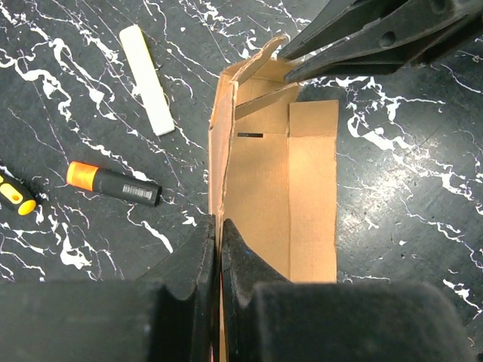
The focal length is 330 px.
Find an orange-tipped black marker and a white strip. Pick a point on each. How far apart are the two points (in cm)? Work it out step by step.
Orange-tipped black marker: pixel (89, 177), depth ≈ 35.5 cm
White strip: pixel (133, 45), depth ≈ 34.3 cm
Difference in the image plane ≈ 14.9 cm
Depth difference = 35.5 - 34.3 = 1.2 cm
Distance = sqrt(difference in the image plane^2 + depth difference^2) = sqrt(14.9^2 + 1.2^2) = 14.9 cm
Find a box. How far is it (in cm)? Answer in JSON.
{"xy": [272, 133], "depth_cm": 31.8}
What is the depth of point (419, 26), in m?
0.164
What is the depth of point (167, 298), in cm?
3.9
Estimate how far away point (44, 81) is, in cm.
37.9
